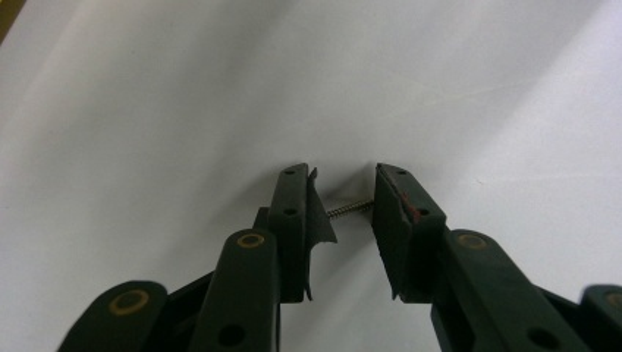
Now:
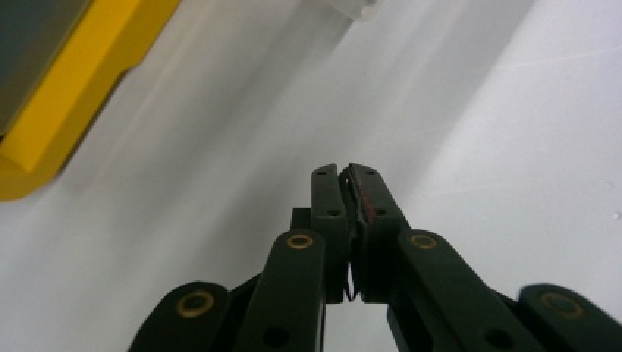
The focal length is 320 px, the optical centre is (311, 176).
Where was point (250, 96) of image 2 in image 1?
[236, 15]
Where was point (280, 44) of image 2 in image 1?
out of view
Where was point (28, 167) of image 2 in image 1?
out of view
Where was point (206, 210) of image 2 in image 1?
[171, 184]
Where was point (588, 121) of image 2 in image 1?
out of view
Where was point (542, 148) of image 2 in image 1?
out of view
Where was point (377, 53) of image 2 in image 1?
out of view
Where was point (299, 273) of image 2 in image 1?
on the gripper
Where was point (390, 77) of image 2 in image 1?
out of view
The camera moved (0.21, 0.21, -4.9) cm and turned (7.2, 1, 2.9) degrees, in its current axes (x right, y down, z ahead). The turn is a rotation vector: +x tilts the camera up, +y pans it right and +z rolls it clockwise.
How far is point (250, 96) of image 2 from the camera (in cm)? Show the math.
Same point in image 1: (236, 15)
Lens distortion: small
Without the rotation = (236, 15) rotated by (-7.2, -1, -2.9) degrees = (227, 66)
Shift in y = 66 - 96 = -30 px
Pixels from centre = 66 - 176 = -110 px
Depth = (focal length * move down - pixels from centre * move ahead) / shift = (320 * 0.21 - (-110) * (-4.9)) / (-30) = (67.2 - 539) / (-30) = -471.8 / (-30) = 15.7 cm
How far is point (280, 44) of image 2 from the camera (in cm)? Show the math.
Same point in image 1: out of view, so can't triangulate
Depth ≈ 15.5 cm
